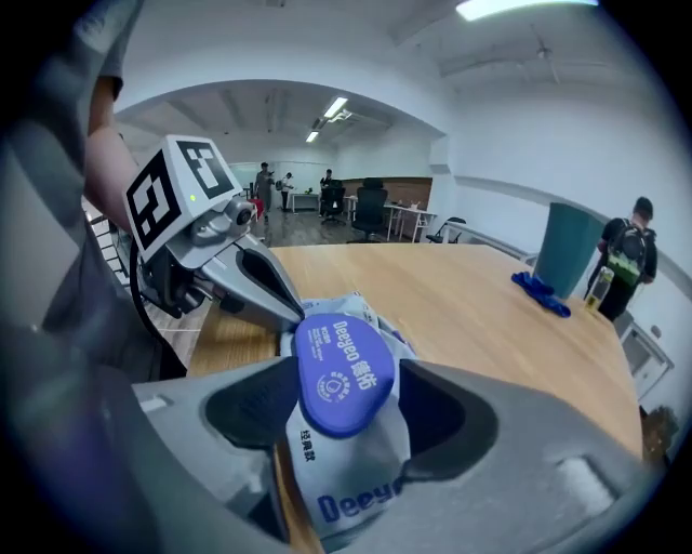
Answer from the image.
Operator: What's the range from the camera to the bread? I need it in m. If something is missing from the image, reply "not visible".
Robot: not visible
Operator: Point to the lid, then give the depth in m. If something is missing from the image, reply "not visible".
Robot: x=340, y=372, 0.10 metres
